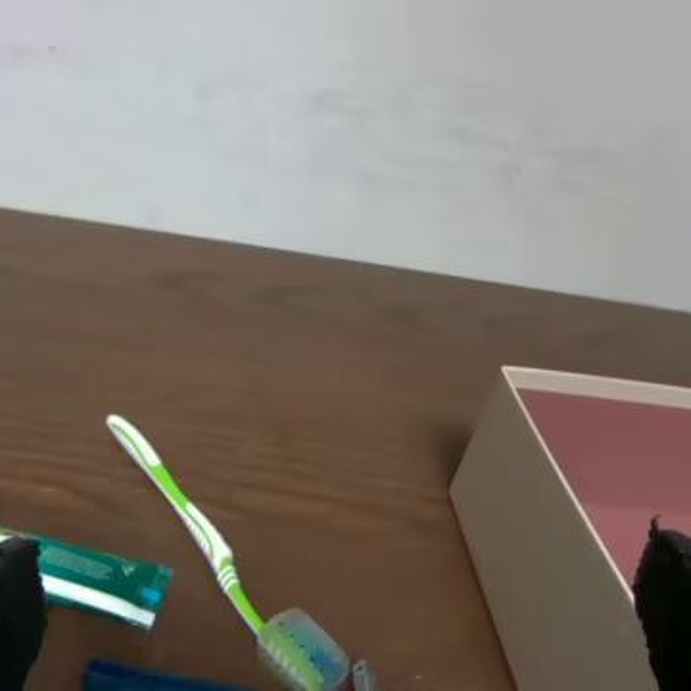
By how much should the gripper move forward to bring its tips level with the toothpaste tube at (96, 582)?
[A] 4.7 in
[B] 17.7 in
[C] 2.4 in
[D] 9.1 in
[A] 4.7 in
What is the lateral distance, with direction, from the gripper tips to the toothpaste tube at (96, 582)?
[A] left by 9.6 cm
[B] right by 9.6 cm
[A] left by 9.6 cm
